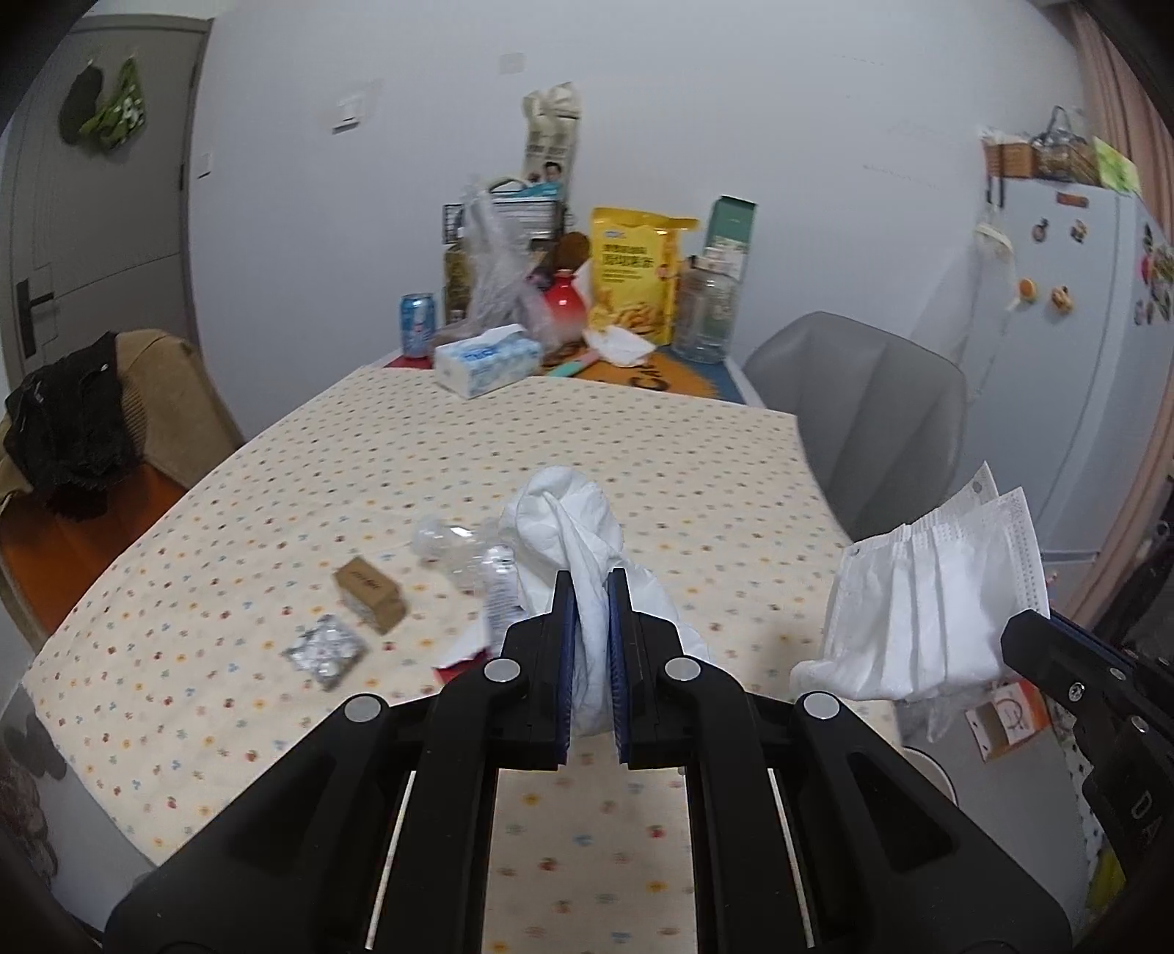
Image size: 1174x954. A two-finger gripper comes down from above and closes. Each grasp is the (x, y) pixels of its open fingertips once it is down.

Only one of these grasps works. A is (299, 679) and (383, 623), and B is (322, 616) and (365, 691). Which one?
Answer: B

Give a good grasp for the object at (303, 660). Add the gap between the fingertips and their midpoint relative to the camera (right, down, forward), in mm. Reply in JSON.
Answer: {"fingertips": [[274, 658], [379, 684]], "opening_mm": 81, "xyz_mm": [-164, 126, 227]}

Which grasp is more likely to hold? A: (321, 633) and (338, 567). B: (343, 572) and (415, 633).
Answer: B

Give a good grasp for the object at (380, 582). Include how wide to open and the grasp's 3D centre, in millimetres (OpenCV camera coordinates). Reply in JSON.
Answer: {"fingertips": [[329, 621], [388, 569]], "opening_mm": 63, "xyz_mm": [-162, 89, 285]}

